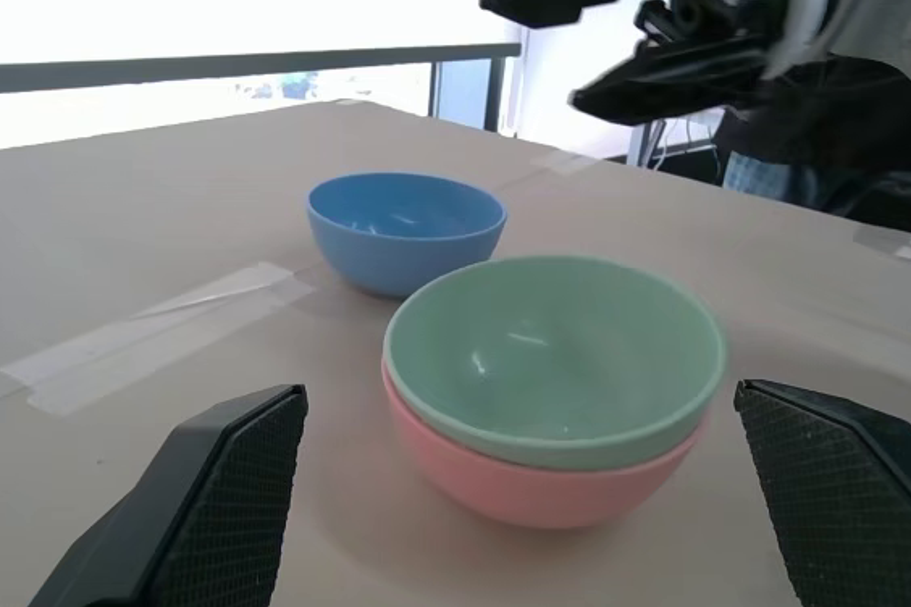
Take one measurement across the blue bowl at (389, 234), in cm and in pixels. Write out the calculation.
Actual span ≈ 11.5 cm
Endpoints: (314, 234), (499, 234)
Span in the image = 499 - 314 = 185 px
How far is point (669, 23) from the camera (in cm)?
26.6
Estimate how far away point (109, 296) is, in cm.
38.6
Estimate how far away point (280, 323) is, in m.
0.375
